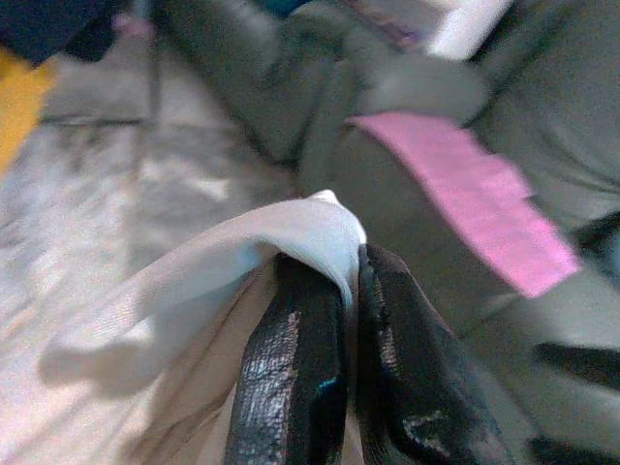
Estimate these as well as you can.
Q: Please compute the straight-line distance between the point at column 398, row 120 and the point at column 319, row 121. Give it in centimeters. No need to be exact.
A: 24 centimeters
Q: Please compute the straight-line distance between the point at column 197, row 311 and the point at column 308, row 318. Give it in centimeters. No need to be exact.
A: 4 centimeters
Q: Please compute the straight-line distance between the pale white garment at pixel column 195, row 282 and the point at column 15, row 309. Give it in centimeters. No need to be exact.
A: 82 centimeters
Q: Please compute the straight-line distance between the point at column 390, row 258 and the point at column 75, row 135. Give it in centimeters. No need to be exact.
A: 115 centimeters
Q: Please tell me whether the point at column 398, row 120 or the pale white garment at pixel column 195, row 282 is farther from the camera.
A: The point at column 398, row 120
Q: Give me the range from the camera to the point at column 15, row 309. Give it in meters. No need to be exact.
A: 0.72 meters
